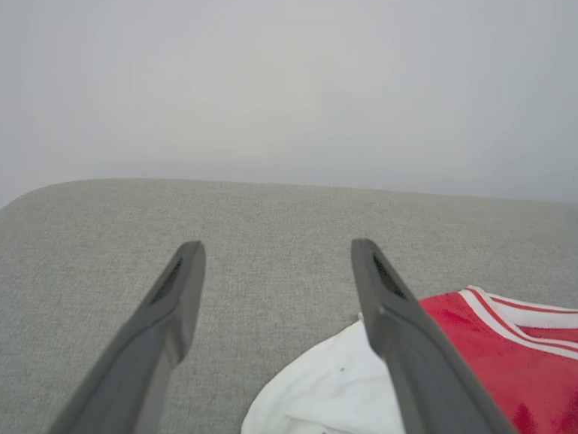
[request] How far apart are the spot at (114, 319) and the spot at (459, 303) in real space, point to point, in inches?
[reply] 9.6 in.
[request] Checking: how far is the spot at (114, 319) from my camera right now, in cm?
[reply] 26.0 cm.
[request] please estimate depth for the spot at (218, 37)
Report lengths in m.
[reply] 0.439 m.
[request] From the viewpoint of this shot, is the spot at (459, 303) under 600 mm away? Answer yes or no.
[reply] Yes.
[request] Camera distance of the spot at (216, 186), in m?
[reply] 0.395 m.
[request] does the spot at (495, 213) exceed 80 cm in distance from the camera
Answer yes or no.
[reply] No.
